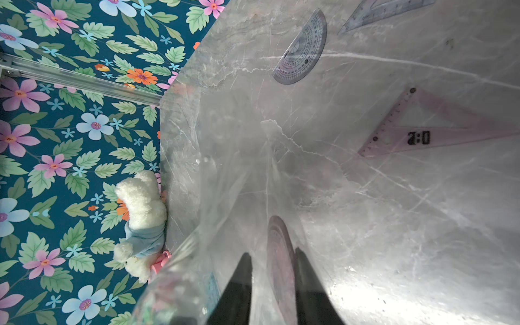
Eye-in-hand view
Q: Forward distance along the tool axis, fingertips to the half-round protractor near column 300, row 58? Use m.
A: about 0.222 m
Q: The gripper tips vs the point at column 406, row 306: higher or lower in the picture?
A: higher
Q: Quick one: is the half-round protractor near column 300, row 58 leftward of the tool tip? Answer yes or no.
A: no
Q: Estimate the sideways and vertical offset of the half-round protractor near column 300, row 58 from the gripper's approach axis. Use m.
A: right 0.043 m, then up 0.091 m
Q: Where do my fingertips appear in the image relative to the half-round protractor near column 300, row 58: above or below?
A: below
